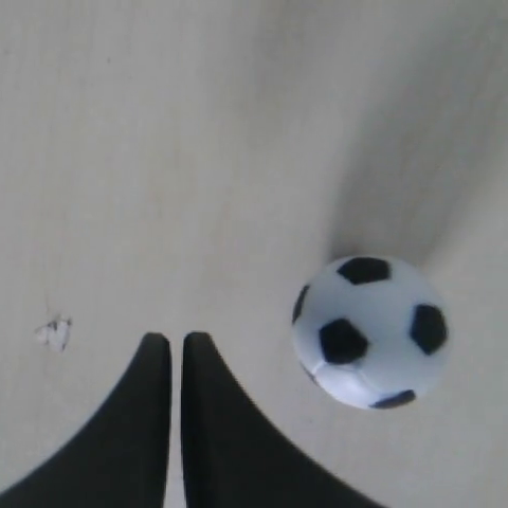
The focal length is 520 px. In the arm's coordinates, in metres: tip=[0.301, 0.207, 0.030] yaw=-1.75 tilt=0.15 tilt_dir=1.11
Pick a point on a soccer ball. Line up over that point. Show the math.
Soccer ball: at (369, 322)
Where the gripper would land: (191, 310)
Gap right in the image ≈ 0.040 m
Gap up in the image ≈ 0.017 m (as if seen from straight overhead; perspective puts the point's pixel below the landing spot)
Image right, in the arm's axes = (cos(yaw), sin(yaw)) = (cos(-1.75), sin(-1.75)) = (-0.178, -0.984)
Image up, in the arm's axes = (-sin(yaw), cos(yaw)) = (0.984, -0.178)
Move = gap right * image right + gap up * image up = 0.040 * (-0.178, -0.984) + 0.017 * (0.984, -0.178) = (0.010, -0.042) m
Target = tip + move = (0.301, 0.207) + (0.010, -0.042) = (0.311, 0.165) m
Length of the move = sqrt(0.010^2 + (-0.042)^2) = 0.043 m
Lined up already (within 0.02 m)? 0.043 >= 0.02, so no
